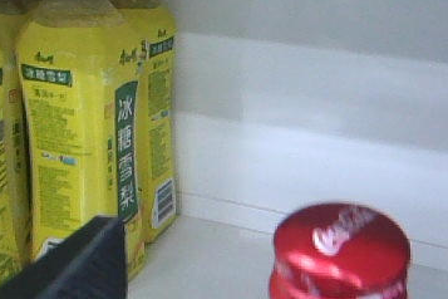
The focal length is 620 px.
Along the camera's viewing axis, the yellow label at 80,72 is 34.6cm out.
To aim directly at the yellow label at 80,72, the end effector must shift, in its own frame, down.
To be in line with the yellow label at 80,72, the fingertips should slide 12.3cm left.
